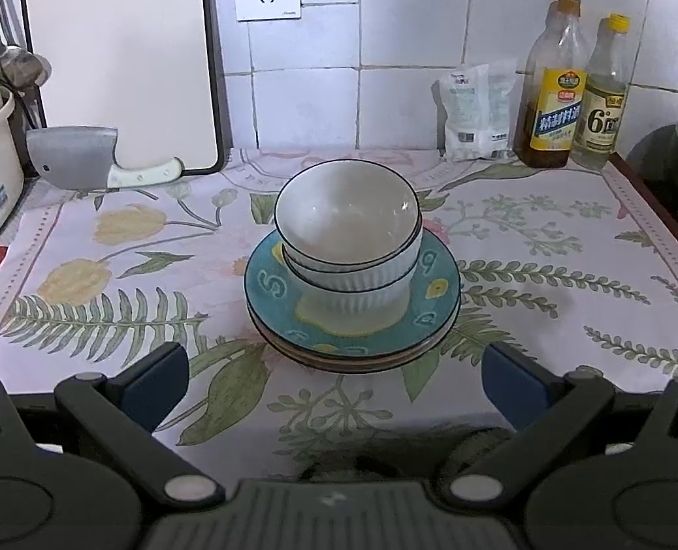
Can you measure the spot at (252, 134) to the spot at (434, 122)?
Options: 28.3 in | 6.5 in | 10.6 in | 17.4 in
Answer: 10.6 in
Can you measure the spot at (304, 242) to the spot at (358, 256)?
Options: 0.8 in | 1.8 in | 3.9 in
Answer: 1.8 in
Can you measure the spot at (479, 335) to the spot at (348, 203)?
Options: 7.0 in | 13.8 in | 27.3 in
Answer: 7.0 in
